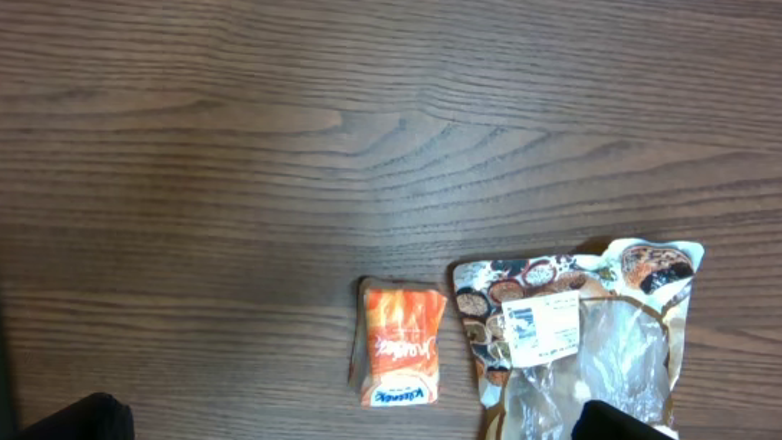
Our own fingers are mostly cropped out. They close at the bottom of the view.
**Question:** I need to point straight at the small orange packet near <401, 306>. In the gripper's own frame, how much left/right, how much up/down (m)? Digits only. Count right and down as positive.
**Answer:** (+0.032, +0.077)

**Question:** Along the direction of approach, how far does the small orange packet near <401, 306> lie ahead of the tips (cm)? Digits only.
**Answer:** 16.5

